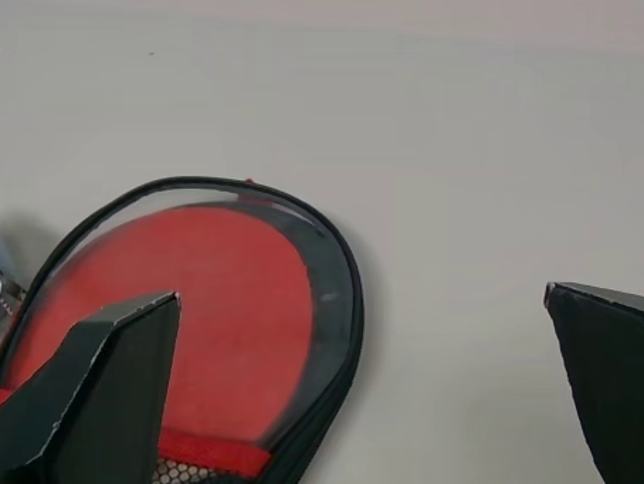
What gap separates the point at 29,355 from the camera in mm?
254

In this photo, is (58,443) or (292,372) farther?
(292,372)

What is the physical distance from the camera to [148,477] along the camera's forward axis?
0.083 m

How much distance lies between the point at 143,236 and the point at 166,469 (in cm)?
13.5

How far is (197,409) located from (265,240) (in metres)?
0.097

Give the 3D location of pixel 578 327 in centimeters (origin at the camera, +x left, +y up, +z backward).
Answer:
(-4.2, -1.4, -9.4)

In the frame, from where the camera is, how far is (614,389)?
84 millimetres

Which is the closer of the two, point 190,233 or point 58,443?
point 58,443

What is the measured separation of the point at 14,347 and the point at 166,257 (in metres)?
0.084

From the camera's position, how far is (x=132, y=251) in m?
0.297

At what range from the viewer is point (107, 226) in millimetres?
316

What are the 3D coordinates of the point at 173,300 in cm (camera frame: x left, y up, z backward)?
(2.6, -1.0, -9.7)

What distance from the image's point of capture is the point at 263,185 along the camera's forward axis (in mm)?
323

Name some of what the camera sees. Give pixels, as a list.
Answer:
- paddle (185, 320)

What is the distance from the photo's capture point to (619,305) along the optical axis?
83 millimetres

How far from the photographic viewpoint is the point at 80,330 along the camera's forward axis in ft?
0.248

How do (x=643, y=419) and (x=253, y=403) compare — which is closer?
(x=643, y=419)

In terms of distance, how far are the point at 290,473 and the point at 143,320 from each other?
5.78 inches
